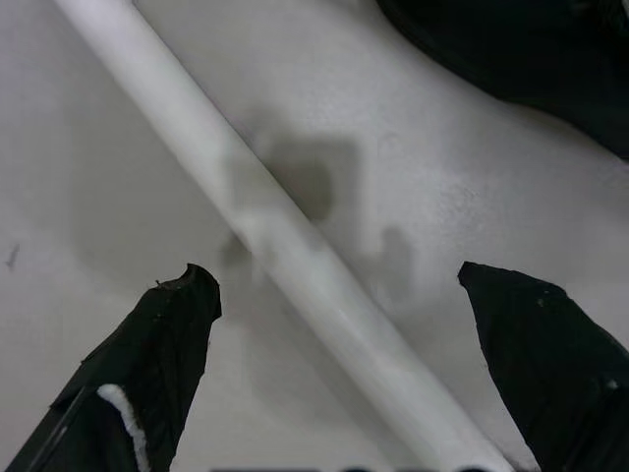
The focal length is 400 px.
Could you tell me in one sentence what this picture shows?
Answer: A white rod lies diagonally across a pale surface between two dark gripper fingers, with part of a black object in the upper right corner.
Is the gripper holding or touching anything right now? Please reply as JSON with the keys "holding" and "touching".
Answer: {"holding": null, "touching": null}
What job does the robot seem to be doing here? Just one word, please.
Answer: Grasping
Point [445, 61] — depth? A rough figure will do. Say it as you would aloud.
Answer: sixteen centimetres
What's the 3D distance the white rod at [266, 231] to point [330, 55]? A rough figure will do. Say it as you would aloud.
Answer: eight centimetres
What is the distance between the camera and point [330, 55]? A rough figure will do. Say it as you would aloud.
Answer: sixteen centimetres
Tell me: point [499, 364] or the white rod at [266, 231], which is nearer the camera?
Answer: point [499, 364]
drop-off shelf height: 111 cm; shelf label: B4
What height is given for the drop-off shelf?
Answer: 111 cm
